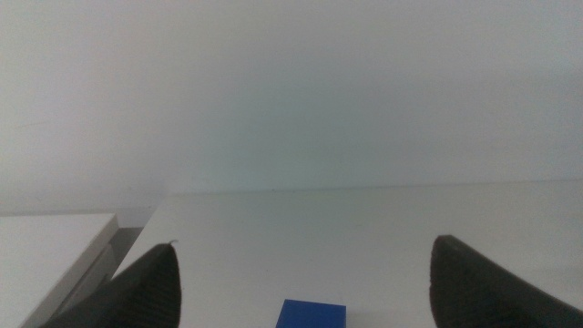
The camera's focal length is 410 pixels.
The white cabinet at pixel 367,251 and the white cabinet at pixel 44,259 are 0.387 metres apart.
